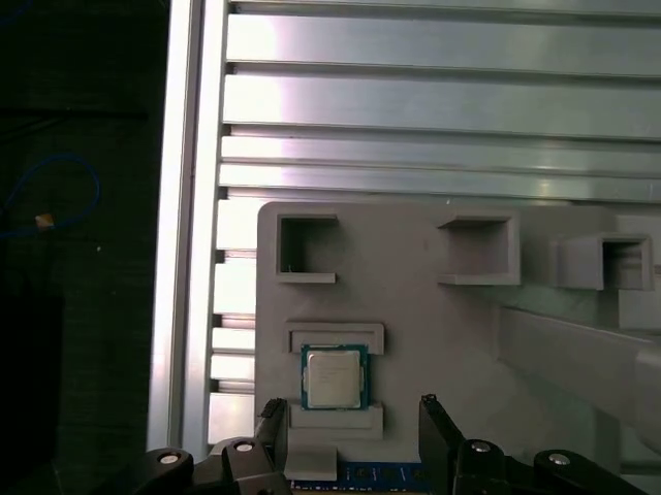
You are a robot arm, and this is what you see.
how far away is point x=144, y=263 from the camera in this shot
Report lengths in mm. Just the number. 1118
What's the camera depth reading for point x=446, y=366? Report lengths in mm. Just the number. 242
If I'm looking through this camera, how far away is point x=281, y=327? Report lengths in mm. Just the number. 245
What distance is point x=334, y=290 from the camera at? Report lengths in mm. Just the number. 245
